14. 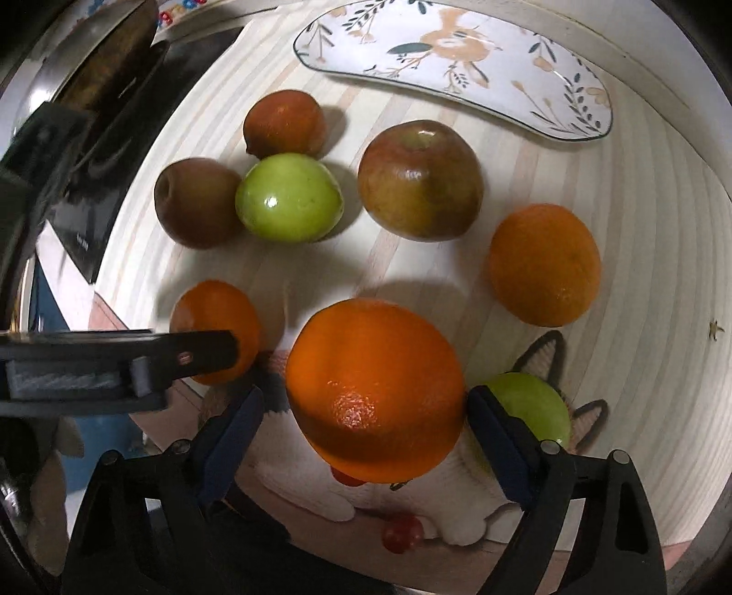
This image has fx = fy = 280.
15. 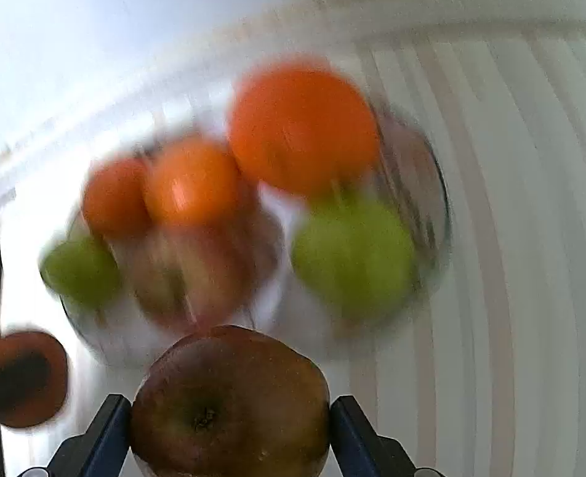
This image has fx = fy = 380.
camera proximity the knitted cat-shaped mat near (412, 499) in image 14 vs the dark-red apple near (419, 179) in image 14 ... The dark-red apple
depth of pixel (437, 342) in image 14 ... 10.7 cm
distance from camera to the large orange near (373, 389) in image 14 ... 9.4 cm
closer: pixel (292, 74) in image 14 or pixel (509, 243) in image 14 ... Pixel (509, 243) in image 14
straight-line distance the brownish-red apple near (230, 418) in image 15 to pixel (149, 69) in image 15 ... 27.3 cm
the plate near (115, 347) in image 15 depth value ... 22.9 cm
